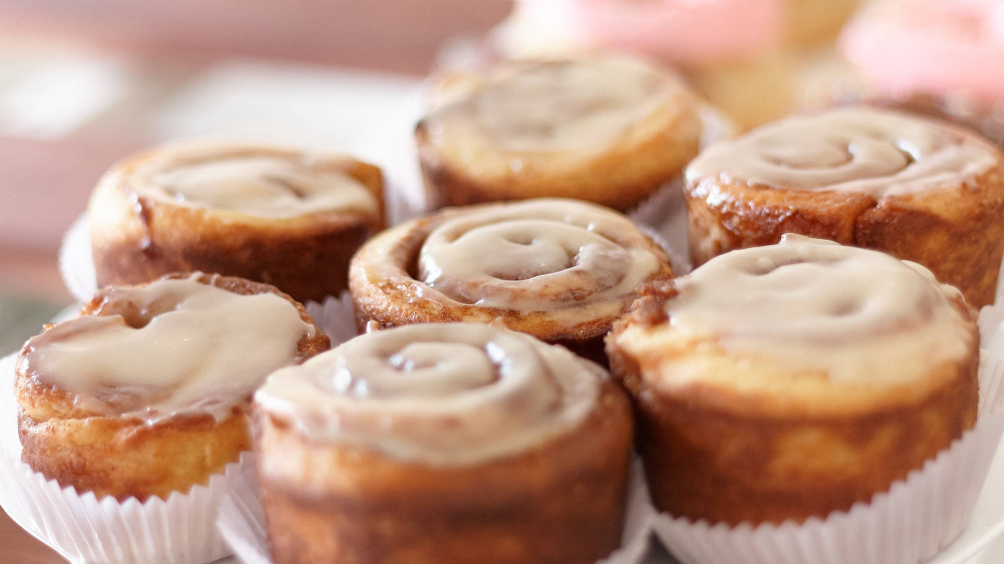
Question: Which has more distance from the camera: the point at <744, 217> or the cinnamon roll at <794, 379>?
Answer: The point at <744, 217>

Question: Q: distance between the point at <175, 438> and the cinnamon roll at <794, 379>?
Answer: 13.1 centimetres

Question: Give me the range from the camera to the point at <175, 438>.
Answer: 30.9 centimetres

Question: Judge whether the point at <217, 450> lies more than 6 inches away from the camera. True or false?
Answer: True

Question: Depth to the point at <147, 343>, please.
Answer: 32.7 centimetres

